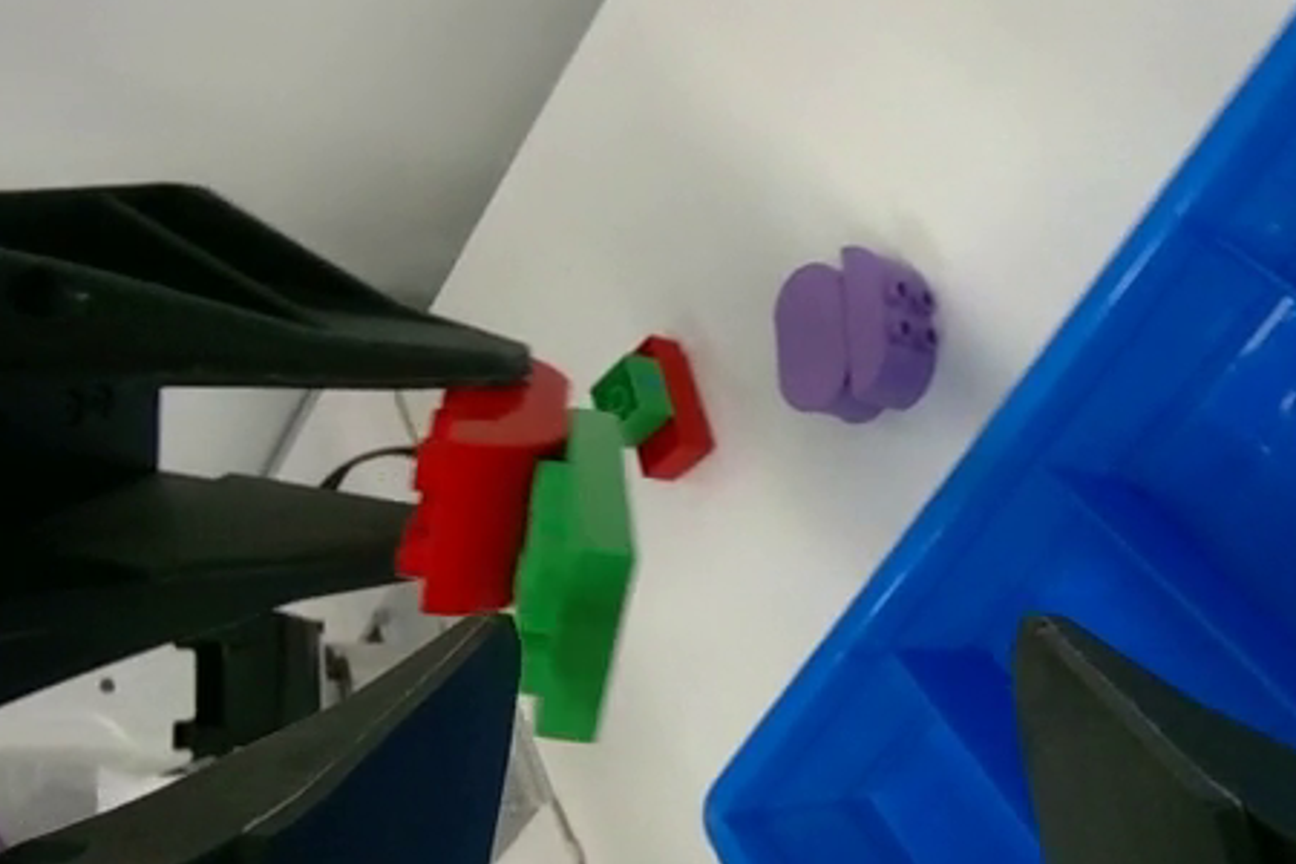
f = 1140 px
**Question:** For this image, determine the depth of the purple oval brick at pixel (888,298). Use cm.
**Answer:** 44.1 cm

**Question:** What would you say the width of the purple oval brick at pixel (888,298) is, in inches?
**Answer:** 1.4 in

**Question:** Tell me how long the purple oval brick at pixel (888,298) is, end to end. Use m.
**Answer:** 0.059 m

